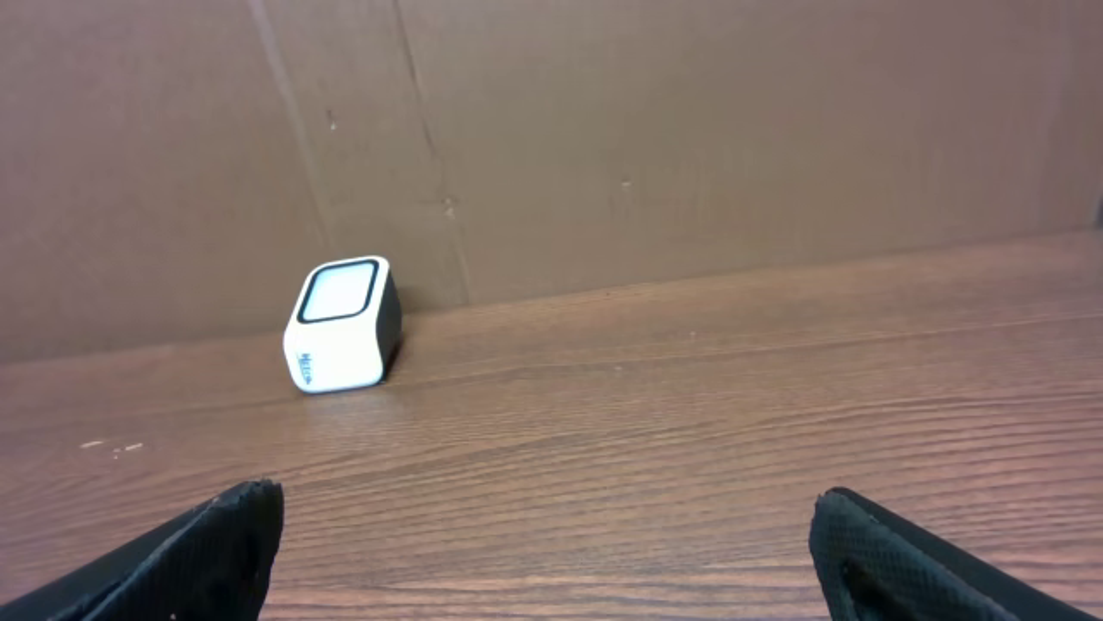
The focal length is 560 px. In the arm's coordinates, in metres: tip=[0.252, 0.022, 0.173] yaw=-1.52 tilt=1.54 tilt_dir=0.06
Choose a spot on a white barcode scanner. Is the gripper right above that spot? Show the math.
White barcode scanner: at (342, 333)
Going straight down, the gripper lands: below the image
Gap right in the image ~ -0.214 m
Gap up in the image ~ 0.371 m
Image right, in the arm's axes = (cos(yaw), sin(yaw)) = (cos(-1.52), sin(-1.52)) = (0.051, -0.999)
Image up, in the arm's axes = (-sin(yaw), cos(yaw)) = (0.999, 0.051)
Move = gap right * image right + gap up * image up = -0.214 * (0.051, -0.999) + 0.371 * (0.999, 0.051) = (0.360, 0.233) m
Target = tip + move = (0.252, 0.022) + (0.360, 0.233) = (0.612, 0.255) m
Length of the move = sqrt(0.360**2 + 0.233**2) = 0.429 m
Lined up (within 0.02 m)? 0.429 >= 0.02, so no
